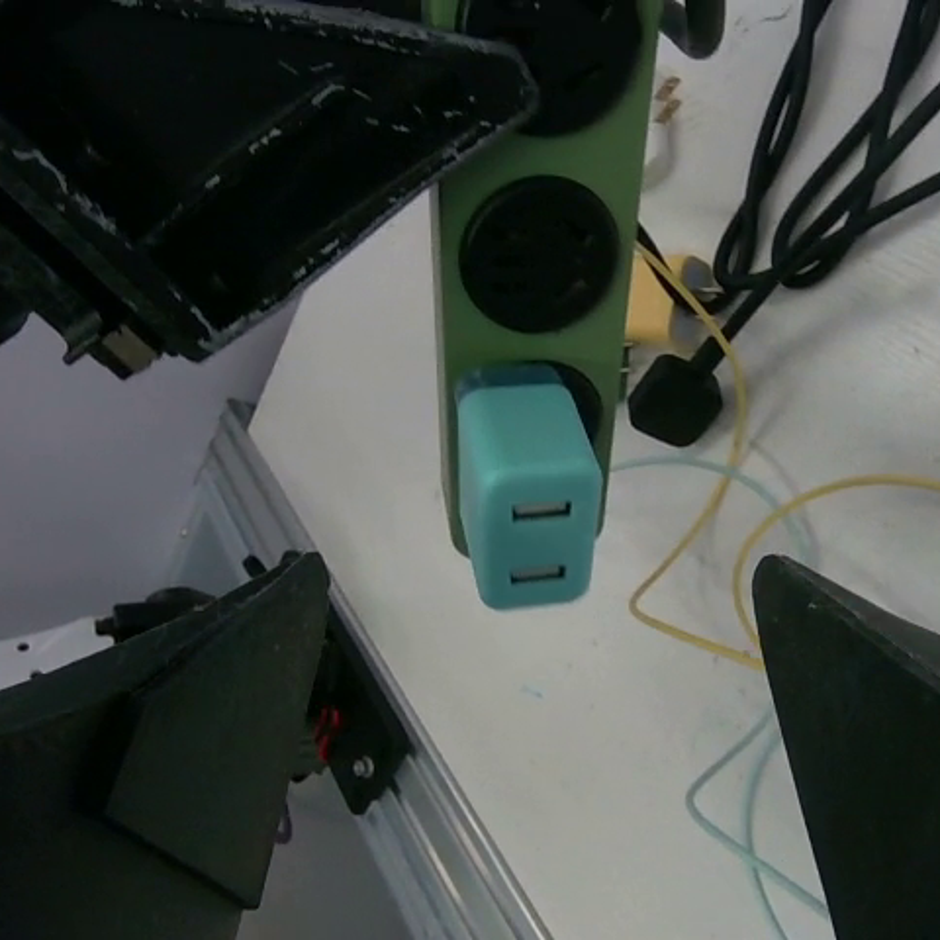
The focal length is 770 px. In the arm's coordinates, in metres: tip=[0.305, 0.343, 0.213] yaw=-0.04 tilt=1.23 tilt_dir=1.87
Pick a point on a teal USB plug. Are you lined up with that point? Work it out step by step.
Teal USB plug: pixel (527, 500)
Where the gripper would land, going straight down: (906, 613)
Error right in the picture ≈ -0.003 m
Error up in the picture ≈ 0.015 m
Picture right, in the arm's axes = (cos(yaw), sin(yaw)) = (cos(-0.04), sin(-0.04)) = (0.999, -0.040)
Picture up, in the arm's axes = (-sin(yaw), cos(yaw)) = (0.040, 0.999)
Move = error right × picture right + error up × picture up = -0.003 × (0.999, -0.040) + 0.015 × (0.040, 0.999) = (-0.002, 0.015) m
New position = tip + move = (0.305, 0.343) + (-0.002, 0.015) = (0.303, 0.358) m
Length of the move = √((-0.002)² + 0.015²) = 0.015 m
Lined up (within 0.02 m)? 0.015 < 0.02, so yes
